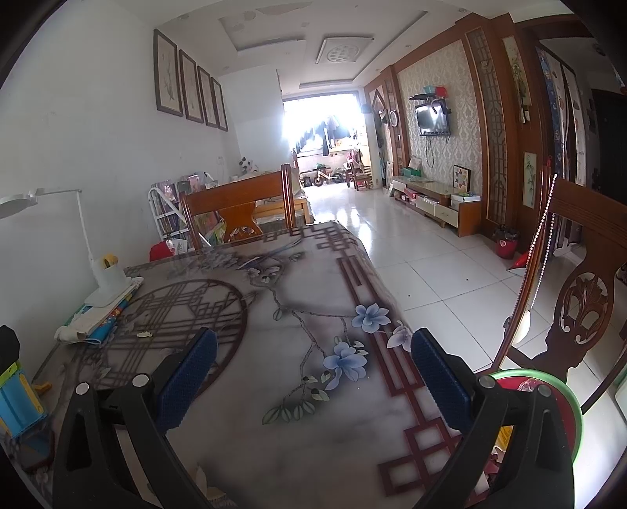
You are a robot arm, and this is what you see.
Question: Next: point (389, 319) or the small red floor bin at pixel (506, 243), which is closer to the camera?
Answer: point (389, 319)

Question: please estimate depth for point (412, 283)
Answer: 166.7cm

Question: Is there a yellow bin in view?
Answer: nope

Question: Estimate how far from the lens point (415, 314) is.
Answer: 137.4cm

